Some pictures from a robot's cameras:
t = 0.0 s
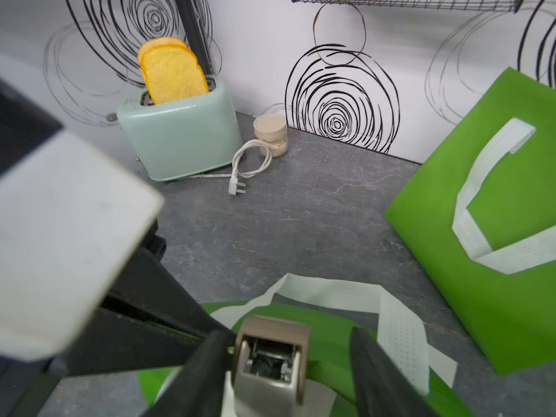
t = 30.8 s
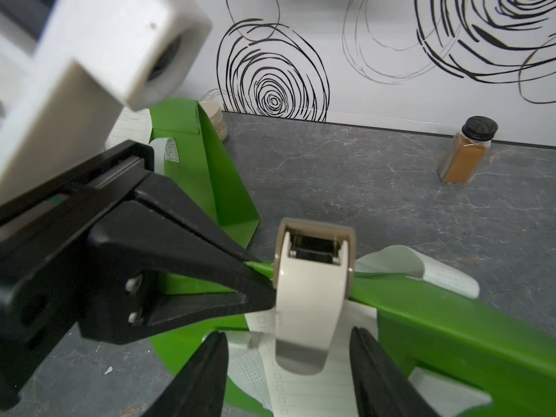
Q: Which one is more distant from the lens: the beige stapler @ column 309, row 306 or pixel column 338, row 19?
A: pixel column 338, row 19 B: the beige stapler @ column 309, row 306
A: A
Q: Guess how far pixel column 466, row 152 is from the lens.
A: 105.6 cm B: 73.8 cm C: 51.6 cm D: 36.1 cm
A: D
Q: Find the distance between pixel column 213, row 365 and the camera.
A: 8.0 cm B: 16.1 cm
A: A
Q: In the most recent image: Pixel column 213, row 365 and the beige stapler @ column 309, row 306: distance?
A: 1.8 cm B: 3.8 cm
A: B
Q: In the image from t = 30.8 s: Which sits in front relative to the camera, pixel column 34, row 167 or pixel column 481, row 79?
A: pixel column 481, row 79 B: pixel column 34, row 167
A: B
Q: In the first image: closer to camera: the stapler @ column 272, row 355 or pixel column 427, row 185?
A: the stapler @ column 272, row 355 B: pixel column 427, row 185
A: A
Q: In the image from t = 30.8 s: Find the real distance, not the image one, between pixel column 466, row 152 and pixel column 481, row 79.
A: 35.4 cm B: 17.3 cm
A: B
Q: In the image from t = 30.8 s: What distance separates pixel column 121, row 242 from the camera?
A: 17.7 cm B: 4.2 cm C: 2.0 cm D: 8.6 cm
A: D
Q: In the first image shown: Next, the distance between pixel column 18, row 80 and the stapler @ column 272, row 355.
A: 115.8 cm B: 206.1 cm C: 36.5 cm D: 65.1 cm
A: D
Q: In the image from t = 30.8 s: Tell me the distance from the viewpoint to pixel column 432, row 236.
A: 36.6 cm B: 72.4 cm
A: A
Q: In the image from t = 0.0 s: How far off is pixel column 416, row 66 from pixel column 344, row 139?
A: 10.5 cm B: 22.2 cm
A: B
